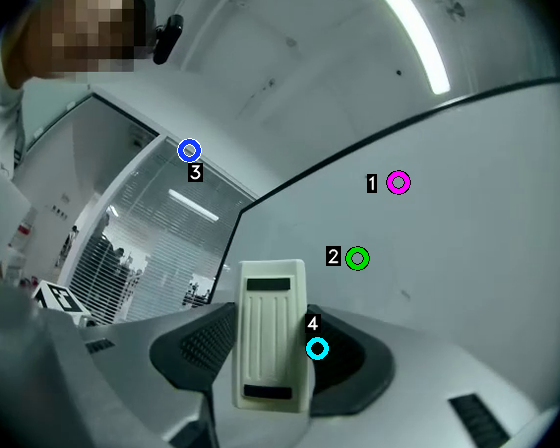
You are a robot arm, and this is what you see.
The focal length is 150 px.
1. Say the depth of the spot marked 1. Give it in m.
0.166 m.
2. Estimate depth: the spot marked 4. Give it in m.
0.073 m.
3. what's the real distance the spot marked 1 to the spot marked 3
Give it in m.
1.420 m.
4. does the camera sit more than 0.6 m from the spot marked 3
Yes.
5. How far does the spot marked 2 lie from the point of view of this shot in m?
0.159 m.
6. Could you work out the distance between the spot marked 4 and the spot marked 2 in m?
0.115 m.
